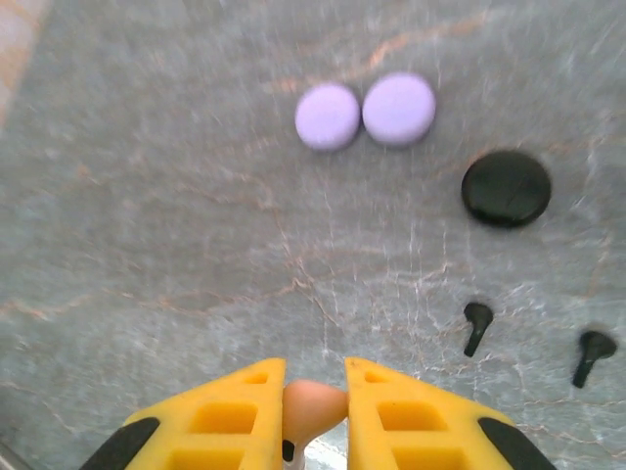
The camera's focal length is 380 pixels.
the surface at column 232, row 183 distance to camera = 12.6 in
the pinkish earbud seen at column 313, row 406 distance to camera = 3.5 in
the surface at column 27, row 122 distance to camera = 17.5 in
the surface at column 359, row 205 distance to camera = 10.8 in
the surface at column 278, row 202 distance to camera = 11.8 in
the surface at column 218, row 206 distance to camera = 12.6 in
